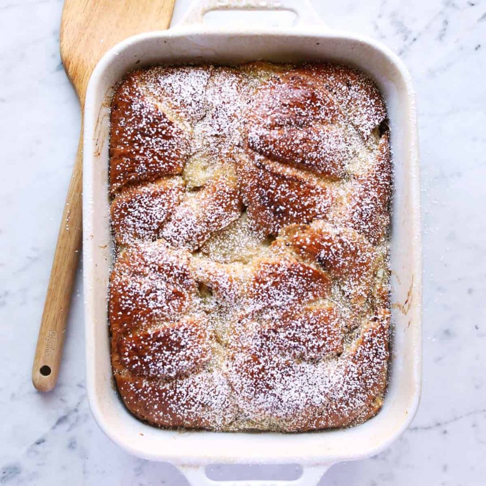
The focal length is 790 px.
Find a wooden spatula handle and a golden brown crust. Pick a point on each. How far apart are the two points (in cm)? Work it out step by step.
Wooden spatula handle: pixel (59, 285), depth ≈ 59.7 cm
Golden brown crust: pixel (251, 245), depth ≈ 55.1 cm
Difference in the image plane ≈ 14.8 cm
Depth difference = 59.7 - 55.1 = 4.6 cm
Distance = √(difference in the image plane² + depth difference²) = √(14.8² + 4.6²) = 15.5 cm
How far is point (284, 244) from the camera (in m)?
0.540
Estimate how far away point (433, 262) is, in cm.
61.3
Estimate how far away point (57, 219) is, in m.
0.614
